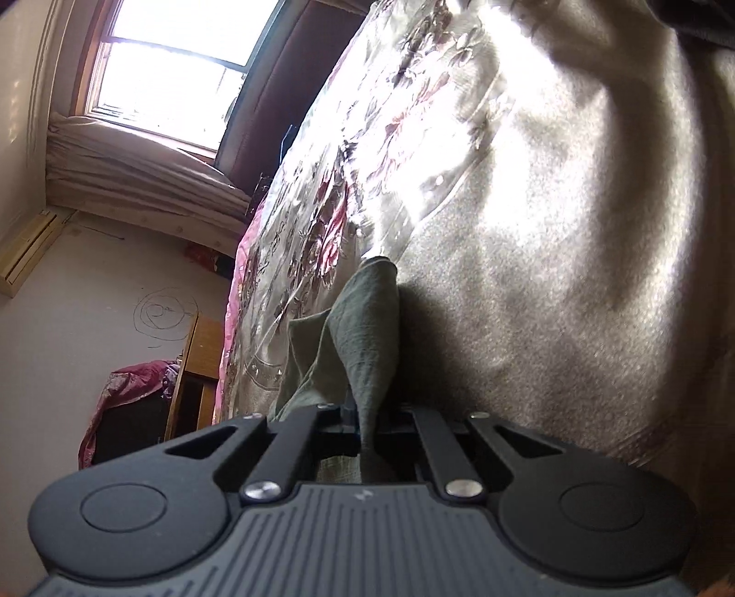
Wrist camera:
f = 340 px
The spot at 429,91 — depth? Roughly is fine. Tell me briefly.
The spot at 429,91 appears at a camera distance of 22 cm.

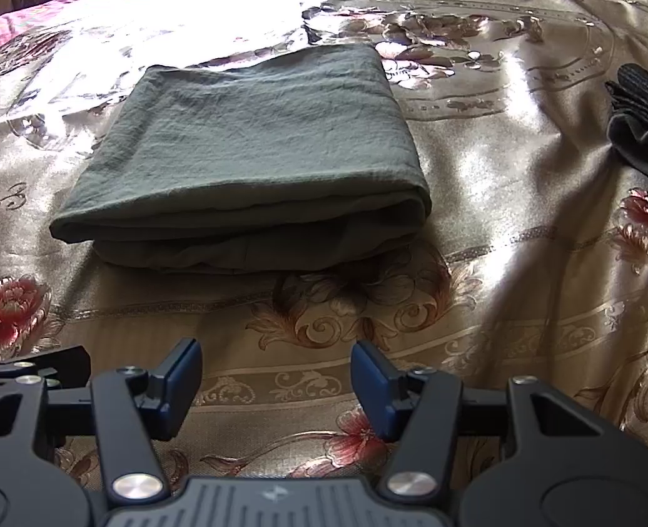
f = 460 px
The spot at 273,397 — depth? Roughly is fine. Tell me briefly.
The spot at 273,397 appears at a camera distance of 18 cm.

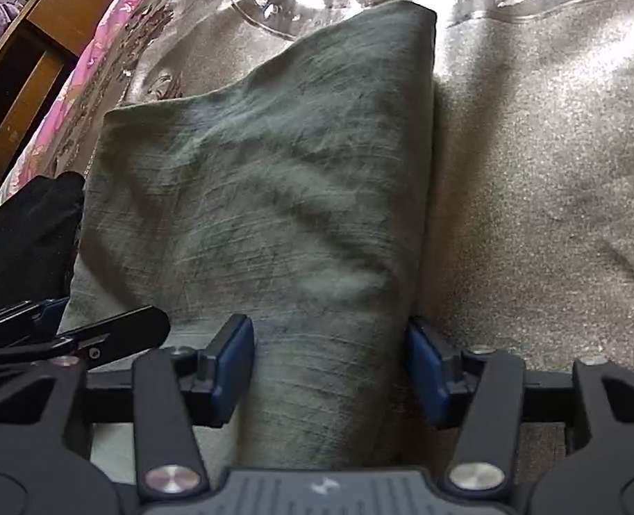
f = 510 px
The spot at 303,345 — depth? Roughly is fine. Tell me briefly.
The spot at 303,345 appears at a camera distance of 15 cm.

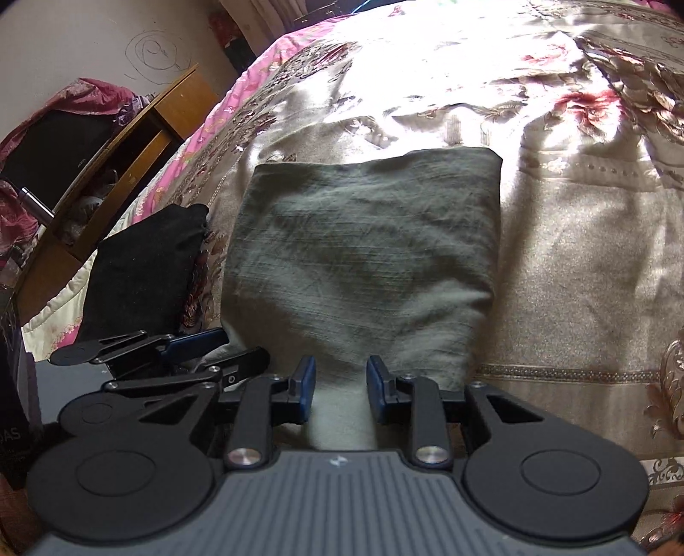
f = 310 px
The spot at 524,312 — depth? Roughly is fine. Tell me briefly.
The spot at 524,312 appears at a camera distance of 16 cm.

